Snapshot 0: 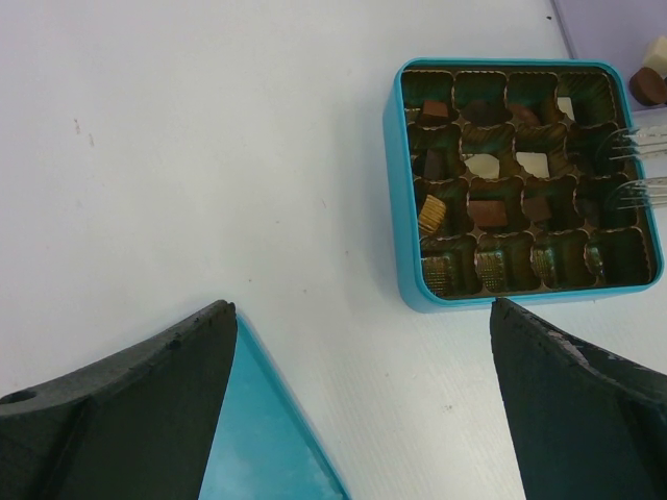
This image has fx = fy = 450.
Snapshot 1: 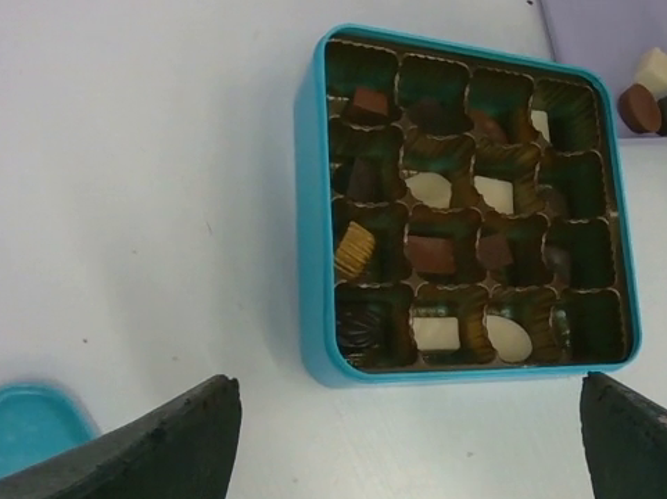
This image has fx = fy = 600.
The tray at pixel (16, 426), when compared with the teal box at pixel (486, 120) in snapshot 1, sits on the left.
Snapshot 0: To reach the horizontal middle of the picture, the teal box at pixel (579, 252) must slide left.
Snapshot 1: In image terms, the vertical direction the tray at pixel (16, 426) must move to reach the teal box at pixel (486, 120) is up.
